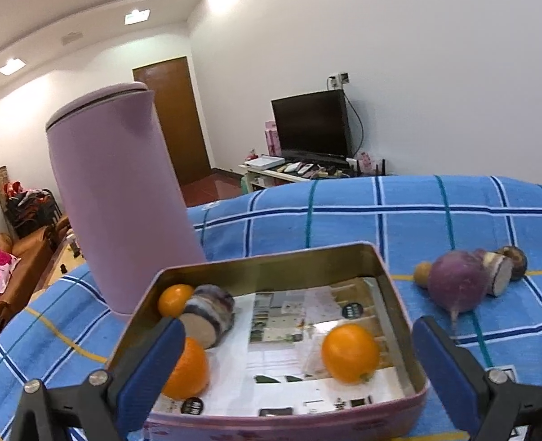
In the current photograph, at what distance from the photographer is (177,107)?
12.988ft

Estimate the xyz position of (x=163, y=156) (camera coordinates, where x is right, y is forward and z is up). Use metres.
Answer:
(-0.112, 0.265, 0.066)

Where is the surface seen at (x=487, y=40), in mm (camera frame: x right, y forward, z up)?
(933, 742, 849)

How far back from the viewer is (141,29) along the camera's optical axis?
3.26 metres

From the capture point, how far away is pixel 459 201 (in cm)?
25.9

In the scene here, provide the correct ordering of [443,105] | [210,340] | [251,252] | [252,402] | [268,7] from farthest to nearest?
[268,7], [443,105], [251,252], [210,340], [252,402]

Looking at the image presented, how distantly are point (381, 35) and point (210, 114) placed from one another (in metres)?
3.10

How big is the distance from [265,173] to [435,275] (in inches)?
78.86

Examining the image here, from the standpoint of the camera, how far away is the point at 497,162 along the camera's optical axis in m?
0.95

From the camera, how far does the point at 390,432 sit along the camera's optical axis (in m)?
0.11

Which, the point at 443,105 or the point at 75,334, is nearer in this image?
the point at 75,334

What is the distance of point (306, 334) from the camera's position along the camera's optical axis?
0.20m

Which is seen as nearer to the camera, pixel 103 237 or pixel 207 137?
pixel 103 237

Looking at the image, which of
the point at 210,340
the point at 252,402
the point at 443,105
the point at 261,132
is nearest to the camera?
the point at 252,402

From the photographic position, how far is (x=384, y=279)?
191 millimetres

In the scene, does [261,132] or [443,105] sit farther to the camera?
[261,132]

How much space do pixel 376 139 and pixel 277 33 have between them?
1.32 m

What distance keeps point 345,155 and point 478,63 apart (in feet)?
3.31

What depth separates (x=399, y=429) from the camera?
0.343 ft

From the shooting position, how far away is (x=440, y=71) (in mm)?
1038

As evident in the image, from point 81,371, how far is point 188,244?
187 millimetres

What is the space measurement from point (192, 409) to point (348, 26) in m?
1.92

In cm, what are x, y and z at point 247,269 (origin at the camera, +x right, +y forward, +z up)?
(-2.2, 24.7, -4.4)
